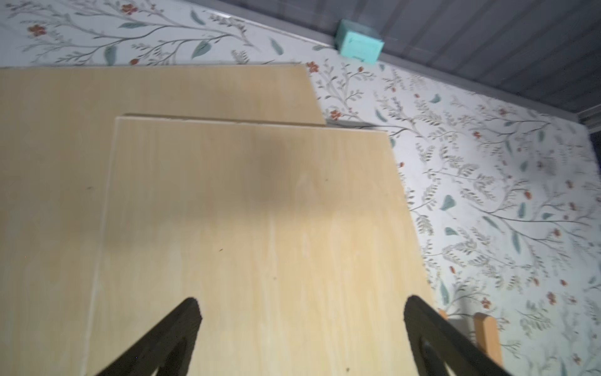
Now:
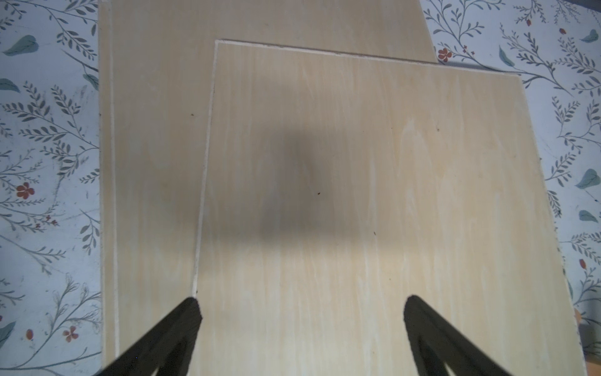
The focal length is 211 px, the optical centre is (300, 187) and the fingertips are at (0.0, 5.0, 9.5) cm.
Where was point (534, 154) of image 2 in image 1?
[401, 191]
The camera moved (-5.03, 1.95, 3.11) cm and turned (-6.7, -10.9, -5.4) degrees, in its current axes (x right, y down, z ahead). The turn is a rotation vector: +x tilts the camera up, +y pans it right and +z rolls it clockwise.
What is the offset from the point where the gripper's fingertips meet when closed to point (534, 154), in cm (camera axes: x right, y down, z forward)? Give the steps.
Match in image 1: (401, 191)
Lens distortion: small
Corrected for the turn = (401, 191) rotated by (6.7, 10.9, 5.4) degrees = (457, 178)
Parallax in x = 457 - 534 = -77 px
Pixels from centre = 457 - 300 = 157 px
Depth = (focal length * move right - pixels from centre * move ahead) / parallax = (211 * (-5.03) - 157 * 3.11) / (-77) = (-1061.33 - 488.27) / (-77) = -1549.6 / (-77) = 20.1 cm
Right of the camera = (x - centre x) * depth / focal length = (534 - 300) * 20.1 / 211 = 22.3 cm
Down from the camera = (y - centre y) * depth / focal length = (154 - 187) * 20.1 / 211 = -3.1 cm
From the fingertips = (right, down, depth) - fingertips = (22.3, -3.1, 20.1) - (0.0, 5.0, 9.5) = (22.3, -8.1, 10.6) cm
If I closed now, would that point be between the fingertips? no
